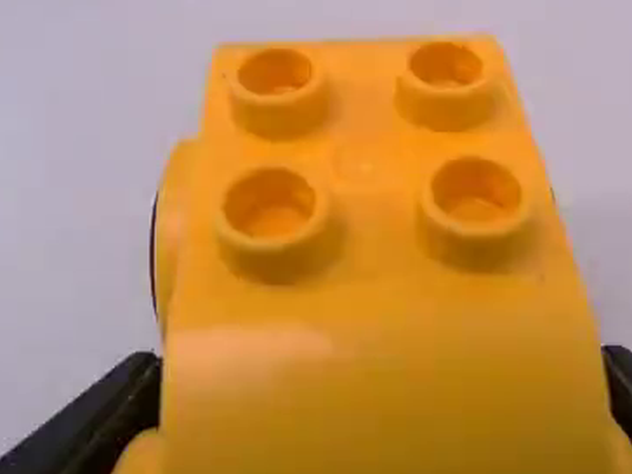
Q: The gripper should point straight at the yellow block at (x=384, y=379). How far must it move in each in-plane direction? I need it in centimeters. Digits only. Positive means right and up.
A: (0.0, 2.9)
